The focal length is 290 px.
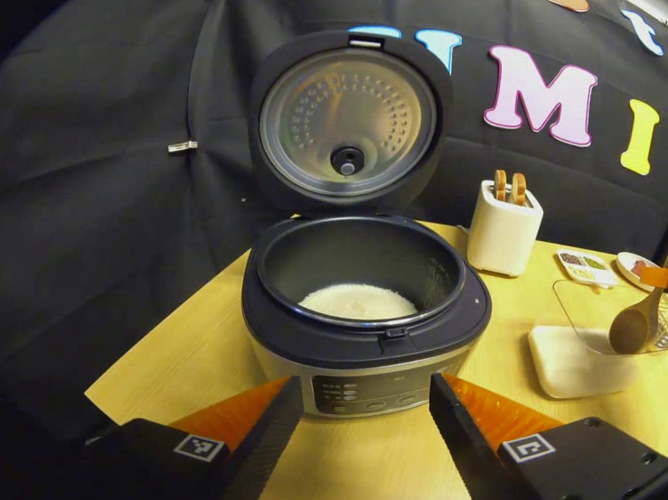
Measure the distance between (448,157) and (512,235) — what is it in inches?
13.61

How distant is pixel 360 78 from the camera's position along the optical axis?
0.256 metres

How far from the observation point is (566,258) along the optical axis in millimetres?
534

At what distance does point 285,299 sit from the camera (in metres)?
0.220

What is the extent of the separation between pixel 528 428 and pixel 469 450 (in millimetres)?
24

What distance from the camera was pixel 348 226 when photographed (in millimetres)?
359

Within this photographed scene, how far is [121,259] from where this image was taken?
2.118 feet

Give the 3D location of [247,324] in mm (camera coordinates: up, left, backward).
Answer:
(-65, 68, -210)

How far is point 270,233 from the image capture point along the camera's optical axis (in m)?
0.337

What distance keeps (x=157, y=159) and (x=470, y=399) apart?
3.010ft

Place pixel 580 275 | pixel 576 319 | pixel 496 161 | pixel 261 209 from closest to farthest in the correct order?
1. pixel 576 319
2. pixel 580 275
3. pixel 496 161
4. pixel 261 209

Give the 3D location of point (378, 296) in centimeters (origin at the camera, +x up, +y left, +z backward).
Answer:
(-7.0, -5.8, -37.4)

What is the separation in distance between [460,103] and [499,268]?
1.638 feet

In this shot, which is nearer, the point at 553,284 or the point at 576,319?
the point at 576,319

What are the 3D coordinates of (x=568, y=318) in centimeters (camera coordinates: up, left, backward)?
(-13.9, -40.4, -36.9)

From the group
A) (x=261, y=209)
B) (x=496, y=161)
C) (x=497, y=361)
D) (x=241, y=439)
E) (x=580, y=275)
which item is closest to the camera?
(x=241, y=439)

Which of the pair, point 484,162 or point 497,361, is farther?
point 484,162

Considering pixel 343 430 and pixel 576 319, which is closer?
pixel 343 430

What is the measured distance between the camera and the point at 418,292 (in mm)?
357

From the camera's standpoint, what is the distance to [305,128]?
304 millimetres

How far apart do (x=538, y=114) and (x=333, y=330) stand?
2.657 feet

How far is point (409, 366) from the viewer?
0.587ft

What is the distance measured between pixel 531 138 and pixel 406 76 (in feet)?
1.913
